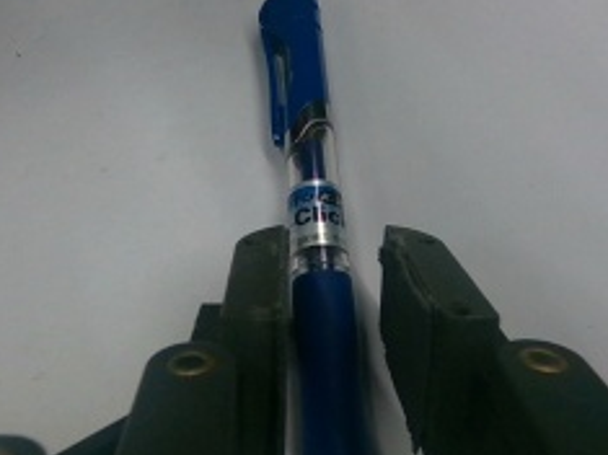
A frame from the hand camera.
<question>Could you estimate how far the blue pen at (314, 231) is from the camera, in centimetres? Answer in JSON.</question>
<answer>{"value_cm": 9.6}</answer>
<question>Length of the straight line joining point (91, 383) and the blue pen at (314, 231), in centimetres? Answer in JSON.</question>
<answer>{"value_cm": 5.3}</answer>
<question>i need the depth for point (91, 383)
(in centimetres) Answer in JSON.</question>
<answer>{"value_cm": 10.7}</answer>
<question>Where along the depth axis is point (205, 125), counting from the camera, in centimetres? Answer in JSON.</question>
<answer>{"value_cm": 13.9}</answer>
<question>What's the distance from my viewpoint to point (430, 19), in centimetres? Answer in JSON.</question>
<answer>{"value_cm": 15.7}</answer>
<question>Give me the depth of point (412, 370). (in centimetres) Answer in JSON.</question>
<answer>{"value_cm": 7.7}</answer>
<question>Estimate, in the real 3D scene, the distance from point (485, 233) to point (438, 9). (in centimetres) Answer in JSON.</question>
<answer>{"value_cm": 7.2}</answer>
